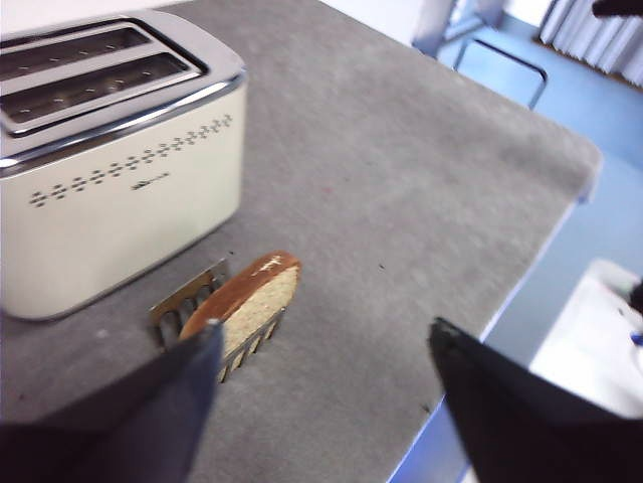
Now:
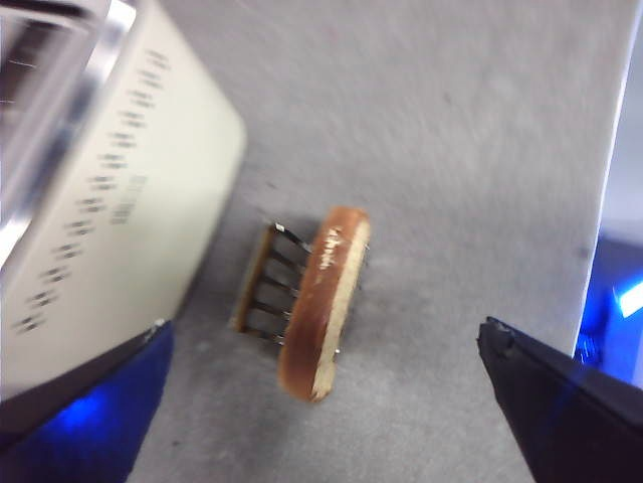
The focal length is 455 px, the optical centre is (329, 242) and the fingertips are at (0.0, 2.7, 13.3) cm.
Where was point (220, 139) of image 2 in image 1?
[221, 197]
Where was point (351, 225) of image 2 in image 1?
[290, 265]
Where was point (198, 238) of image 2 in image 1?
[157, 252]
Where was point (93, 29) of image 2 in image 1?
[201, 80]
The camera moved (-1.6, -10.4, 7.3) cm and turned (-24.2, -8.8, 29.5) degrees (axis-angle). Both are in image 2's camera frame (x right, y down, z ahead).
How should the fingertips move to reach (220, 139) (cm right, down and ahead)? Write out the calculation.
Match in image 1: (221, 197)
Lens distortion: small
Without the rotation = (221, 197) rotated by (24.2, 8.8, -29.5) degrees = (222, 45)
Shift in y = 45 - 139 = -94 px
Pixels from centre = 45 - 242 = -197 px
Depth = (focal length · move down - pixels from centre · move ahead) / shift = (455 · (-10.4) - (-197) · 7.3) / (-94) = (-4732 - (-1438.1)) / (-94) = -3293.9 / (-94) = 35.0 cm
Right of the camera = (x - centre x) · depth / focal length = (220 - 329) · 35.0 / 455 = -8.4 cm
Down from the camera = (y - centre y) · depth / focal length = (139 - 242) · 35.0 / 455 = -7.9 cm
From the fingertips = (right, down, depth) - fingertips = (-8.4, -7.9, 35.0) - (0.0, 2.7, 13.3) = (-8.4, -10.6, 21.7) cm
Is that point where the fingertips would close? no
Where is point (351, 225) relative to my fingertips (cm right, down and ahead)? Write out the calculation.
Match in image 1: (290, 265)
Lens distortion: small
Without the rotation = (290, 265) rotated by (24.2, 8.8, -29.5) degrees = (324, 73)
Shift in y = 73 - 225 = -152 px
Pixels from centre = 73 - 242 = -169 px
Depth = (focal length · move down - pixels from centre · move ahead) / shift = (455 · (-10.4) - (-169) · 7.3) / (-152) = (-4732 - (-1233.7)) / (-152) = -3498.3 / (-152) = 23.0 cm
Right of the camera = (x - centre x) · depth / focal length = (351 - 329) · 23.0 / 455 = 1.1 cm
Down from the camera = (y - centre y) · depth / focal length = (225 - 242) · 23.0 / 455 = -0.9 cm
From the fingertips = (right, down, depth) - fingertips = (1.1, -0.9, 23.0) - (0.0, 2.7, 13.3) = (1.1, -3.6, 9.7) cm
Is that point where the fingertips would close? no
